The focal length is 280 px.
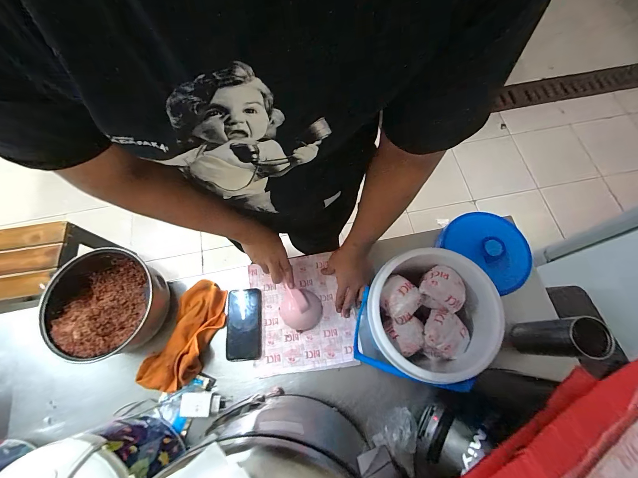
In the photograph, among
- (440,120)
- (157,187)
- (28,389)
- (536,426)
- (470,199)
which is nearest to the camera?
(536,426)

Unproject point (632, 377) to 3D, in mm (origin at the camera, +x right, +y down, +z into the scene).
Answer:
(290, 128, 257)

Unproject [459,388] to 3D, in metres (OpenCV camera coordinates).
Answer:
(0.253, 0.271, 0.506)

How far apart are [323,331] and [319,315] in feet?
0.131

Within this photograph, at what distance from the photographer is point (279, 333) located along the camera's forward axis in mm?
683

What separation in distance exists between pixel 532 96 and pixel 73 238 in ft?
8.837

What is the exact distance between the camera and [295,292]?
65.0cm

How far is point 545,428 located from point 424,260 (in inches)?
12.59

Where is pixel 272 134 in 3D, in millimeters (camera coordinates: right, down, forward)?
(-47, -107, 290)

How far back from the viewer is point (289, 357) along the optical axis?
26.23 inches

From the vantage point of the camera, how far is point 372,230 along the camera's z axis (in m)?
0.560

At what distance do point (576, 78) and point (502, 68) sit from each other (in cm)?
226.6

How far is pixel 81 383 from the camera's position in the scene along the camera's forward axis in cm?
70.9

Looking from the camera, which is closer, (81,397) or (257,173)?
(257,173)

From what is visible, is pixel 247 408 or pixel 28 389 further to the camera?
pixel 28 389

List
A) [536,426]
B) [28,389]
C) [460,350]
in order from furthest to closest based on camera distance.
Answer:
[28,389] > [460,350] > [536,426]

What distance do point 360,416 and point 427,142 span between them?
1.843ft

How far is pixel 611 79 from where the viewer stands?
1.681m

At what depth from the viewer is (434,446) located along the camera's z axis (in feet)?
1.563

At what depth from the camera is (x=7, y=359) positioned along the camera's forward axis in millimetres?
679

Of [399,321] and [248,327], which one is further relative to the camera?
[248,327]

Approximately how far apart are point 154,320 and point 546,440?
717 millimetres

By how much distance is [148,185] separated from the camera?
0.414 meters
